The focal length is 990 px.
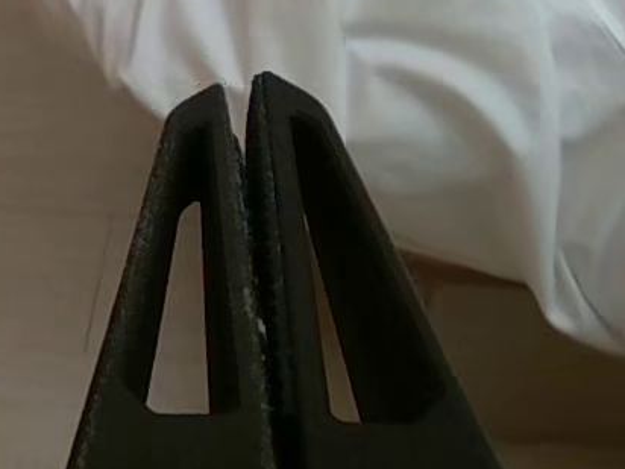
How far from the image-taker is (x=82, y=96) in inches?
47.57

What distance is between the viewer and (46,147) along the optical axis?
1143mm

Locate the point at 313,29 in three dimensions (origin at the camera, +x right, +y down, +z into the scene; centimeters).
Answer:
(-0.1, -9.7, 46.8)

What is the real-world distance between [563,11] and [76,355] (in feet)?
2.076

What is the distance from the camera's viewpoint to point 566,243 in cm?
54.2

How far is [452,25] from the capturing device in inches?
18.56

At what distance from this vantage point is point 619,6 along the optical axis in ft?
1.614

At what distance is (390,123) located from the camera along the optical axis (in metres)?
0.494

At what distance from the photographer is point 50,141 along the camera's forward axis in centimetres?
115.2

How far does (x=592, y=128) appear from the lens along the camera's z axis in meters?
0.500

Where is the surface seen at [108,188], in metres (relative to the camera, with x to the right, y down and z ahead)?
(-0.235, -0.052, 1.110)

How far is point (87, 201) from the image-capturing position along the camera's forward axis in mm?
1094

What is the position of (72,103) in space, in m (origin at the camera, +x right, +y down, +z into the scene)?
(-0.301, -0.163, 1.199)

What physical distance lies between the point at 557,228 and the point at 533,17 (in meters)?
0.118
